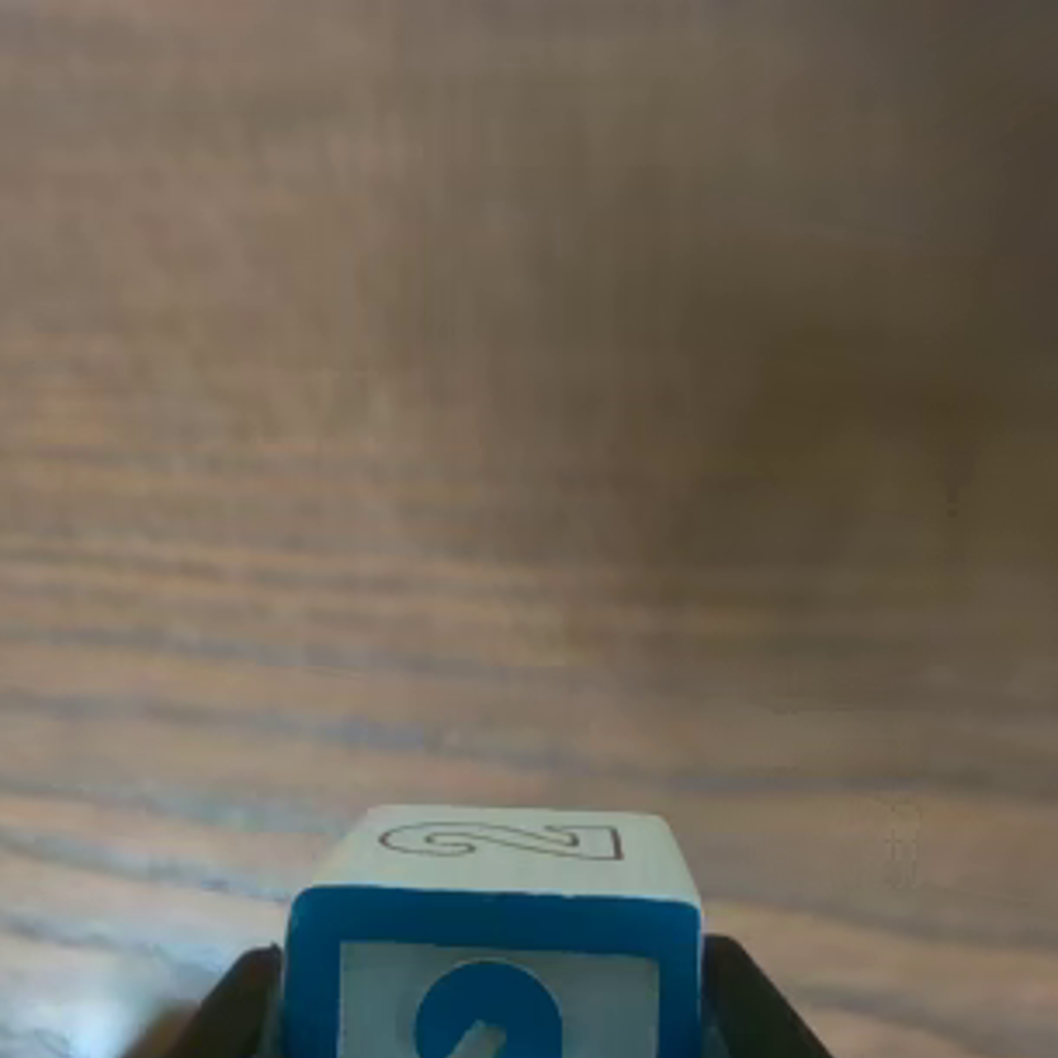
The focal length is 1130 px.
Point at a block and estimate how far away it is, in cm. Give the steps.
Location: (490, 1011)
Endpoints: (286, 1026), (695, 1026)
Apparent size = 695 - 286 = 409 px
Actual size ~ 2.9 cm
Distance from the camera = focal length * actual size / apparent size = 1130 * 2.9 / 409 = 8.0 cm
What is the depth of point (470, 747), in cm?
19.4
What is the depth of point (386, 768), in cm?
19.5
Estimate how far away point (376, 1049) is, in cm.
7.8
